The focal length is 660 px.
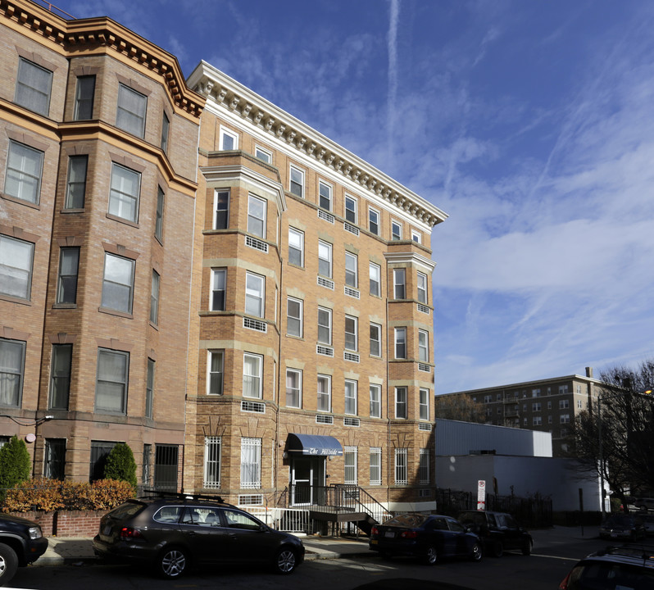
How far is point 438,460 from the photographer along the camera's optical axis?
44.2 m

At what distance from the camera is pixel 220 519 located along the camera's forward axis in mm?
14695

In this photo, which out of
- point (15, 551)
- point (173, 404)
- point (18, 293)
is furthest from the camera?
point (173, 404)

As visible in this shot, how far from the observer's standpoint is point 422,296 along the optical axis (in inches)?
1459

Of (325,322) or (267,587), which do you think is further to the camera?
(325,322)

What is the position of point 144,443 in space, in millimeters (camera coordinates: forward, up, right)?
(22016, -4944, -6060)

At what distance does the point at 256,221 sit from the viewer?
90.9ft

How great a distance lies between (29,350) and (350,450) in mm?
16996

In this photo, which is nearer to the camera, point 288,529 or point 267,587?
point 267,587

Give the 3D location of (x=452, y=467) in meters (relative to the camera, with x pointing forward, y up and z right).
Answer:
(43.41, -11.30, 8.24)

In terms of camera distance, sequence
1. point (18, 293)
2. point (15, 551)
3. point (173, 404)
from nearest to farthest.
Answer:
point (15, 551)
point (18, 293)
point (173, 404)

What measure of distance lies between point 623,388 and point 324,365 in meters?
30.5

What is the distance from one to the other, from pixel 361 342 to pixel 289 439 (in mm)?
7641

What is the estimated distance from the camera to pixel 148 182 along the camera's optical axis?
23.0 metres

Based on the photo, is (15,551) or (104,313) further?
(104,313)

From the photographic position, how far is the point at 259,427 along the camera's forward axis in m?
25.7

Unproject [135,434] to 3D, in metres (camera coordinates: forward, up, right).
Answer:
(21.09, -4.45, -6.09)

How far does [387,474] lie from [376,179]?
15.8m

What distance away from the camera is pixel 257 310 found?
26.9 meters

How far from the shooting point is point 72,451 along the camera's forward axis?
19406mm

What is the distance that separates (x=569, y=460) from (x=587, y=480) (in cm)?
236

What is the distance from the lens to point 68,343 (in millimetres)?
20281

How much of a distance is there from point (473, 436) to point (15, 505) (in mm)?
39698
